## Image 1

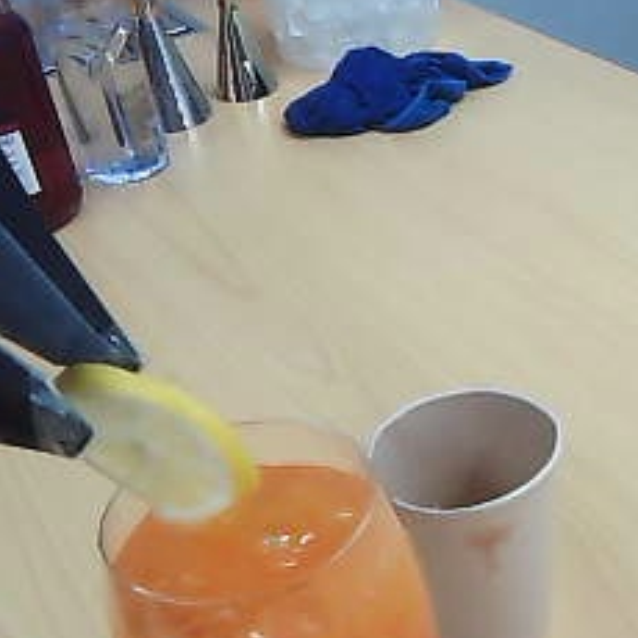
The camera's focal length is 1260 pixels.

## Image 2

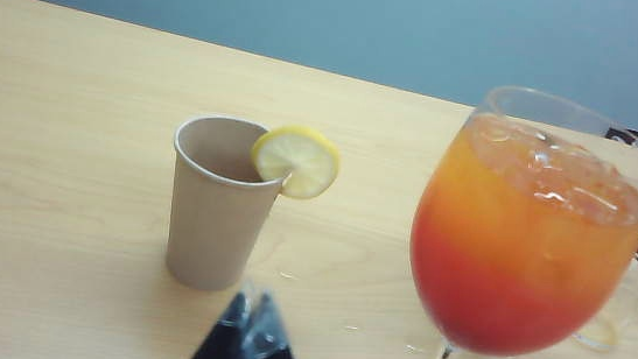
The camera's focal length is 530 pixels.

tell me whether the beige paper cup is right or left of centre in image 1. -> right
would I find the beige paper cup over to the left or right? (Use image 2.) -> left
